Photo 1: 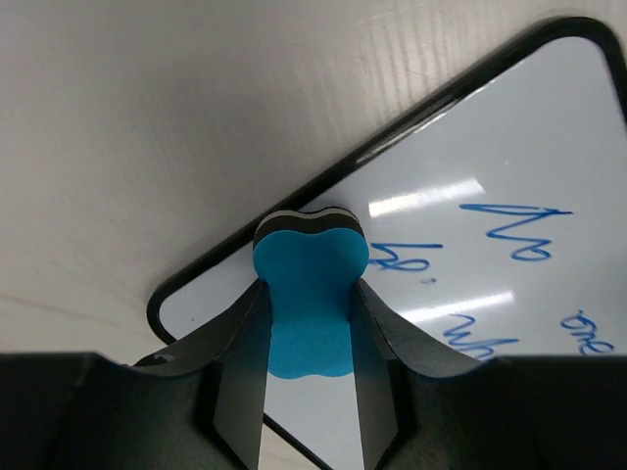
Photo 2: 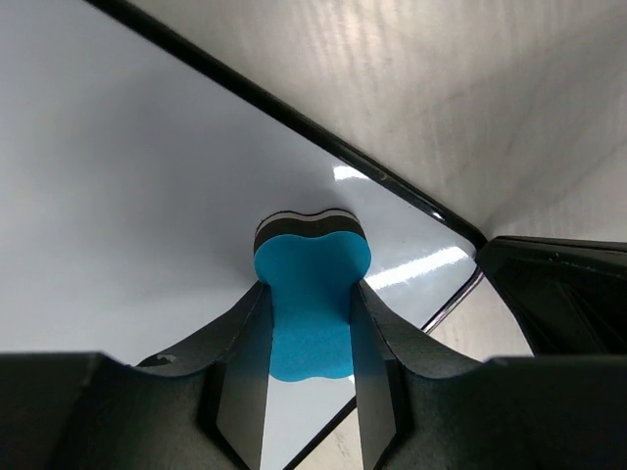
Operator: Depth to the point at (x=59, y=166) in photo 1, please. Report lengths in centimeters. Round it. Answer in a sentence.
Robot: The camera's distance to the point at (x=59, y=166) in photo 1 comes out to 15cm.
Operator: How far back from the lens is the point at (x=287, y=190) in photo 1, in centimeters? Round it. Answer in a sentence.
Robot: The estimated depth of the point at (x=287, y=190) in photo 1 from the camera is 15cm.
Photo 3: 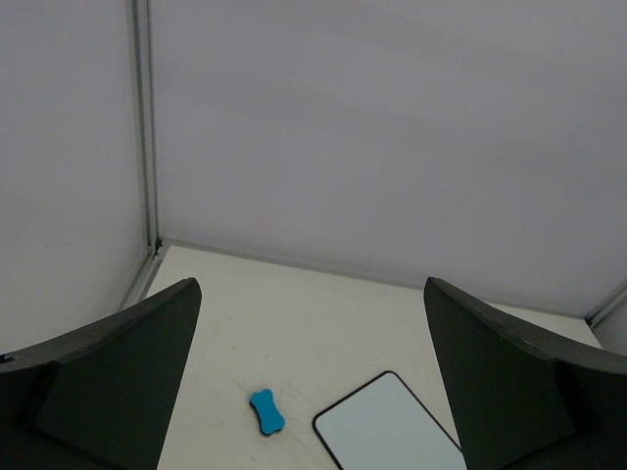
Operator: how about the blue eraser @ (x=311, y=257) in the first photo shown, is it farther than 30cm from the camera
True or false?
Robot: false
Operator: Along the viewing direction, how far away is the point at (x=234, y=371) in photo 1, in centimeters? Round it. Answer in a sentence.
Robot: Along the camera's viewing axis, the point at (x=234, y=371) in photo 1 is 8cm out.
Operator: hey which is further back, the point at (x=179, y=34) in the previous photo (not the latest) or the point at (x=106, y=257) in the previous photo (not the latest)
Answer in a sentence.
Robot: Measured from the camera, the farther of the point at (x=179, y=34) in the previous photo (not the latest) and the point at (x=106, y=257) in the previous photo (not the latest) is the point at (x=106, y=257) in the previous photo (not the latest).
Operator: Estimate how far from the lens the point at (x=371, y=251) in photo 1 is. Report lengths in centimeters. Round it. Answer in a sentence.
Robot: The point at (x=371, y=251) in photo 1 is at a depth of 16cm.
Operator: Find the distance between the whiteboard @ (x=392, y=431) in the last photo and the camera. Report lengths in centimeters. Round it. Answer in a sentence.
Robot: The whiteboard @ (x=392, y=431) in the last photo has a depth from the camera of 67cm.
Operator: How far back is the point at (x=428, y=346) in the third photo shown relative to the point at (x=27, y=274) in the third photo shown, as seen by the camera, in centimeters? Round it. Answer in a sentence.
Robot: The additional distance from the camera to the point at (x=428, y=346) in the third photo shown, beyond the point at (x=27, y=274) in the third photo shown, is 36cm.
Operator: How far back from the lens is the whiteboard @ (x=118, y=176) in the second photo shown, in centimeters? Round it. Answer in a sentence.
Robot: The depth of the whiteboard @ (x=118, y=176) in the second photo shown is 13cm.
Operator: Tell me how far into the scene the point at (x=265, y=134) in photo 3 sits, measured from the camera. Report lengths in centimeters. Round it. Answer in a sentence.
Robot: The camera sees the point at (x=265, y=134) in photo 3 at a depth of 76cm.
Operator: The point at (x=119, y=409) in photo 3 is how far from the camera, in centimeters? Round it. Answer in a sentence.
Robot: Looking through the camera, the point at (x=119, y=409) in photo 3 is about 9cm away.
